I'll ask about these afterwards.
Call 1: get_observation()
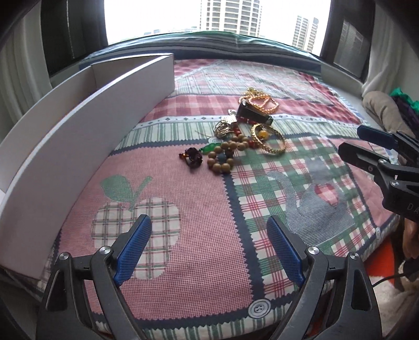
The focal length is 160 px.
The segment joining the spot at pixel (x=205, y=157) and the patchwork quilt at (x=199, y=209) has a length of 0.090 metres.
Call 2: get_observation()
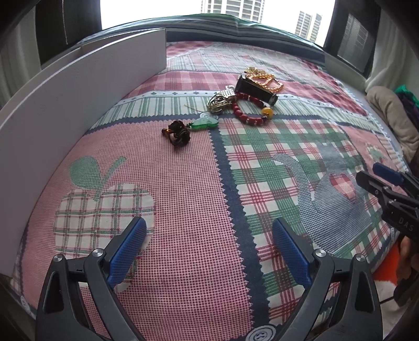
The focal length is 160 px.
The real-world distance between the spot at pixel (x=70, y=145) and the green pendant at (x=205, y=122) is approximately 0.196 metres.
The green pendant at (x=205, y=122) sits 0.201 metres from the camera.
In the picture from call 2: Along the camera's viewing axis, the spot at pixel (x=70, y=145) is 0.165 metres out.
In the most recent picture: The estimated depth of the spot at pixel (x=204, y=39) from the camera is 0.489 metres.
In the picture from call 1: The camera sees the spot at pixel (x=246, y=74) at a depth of 0.501 metres.
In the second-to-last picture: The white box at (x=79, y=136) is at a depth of 0.168 metres.
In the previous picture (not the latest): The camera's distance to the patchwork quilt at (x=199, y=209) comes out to 0.197 metres.
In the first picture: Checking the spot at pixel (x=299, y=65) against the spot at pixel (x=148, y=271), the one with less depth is the spot at pixel (x=148, y=271).
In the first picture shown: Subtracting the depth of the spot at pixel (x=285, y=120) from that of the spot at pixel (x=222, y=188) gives -0.110 metres.
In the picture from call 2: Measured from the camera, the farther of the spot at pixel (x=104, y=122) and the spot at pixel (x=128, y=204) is the spot at pixel (x=104, y=122).
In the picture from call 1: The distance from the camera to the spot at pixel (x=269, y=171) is 0.240 metres.
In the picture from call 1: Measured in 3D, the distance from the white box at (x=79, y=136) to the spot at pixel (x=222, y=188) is 0.218 metres.
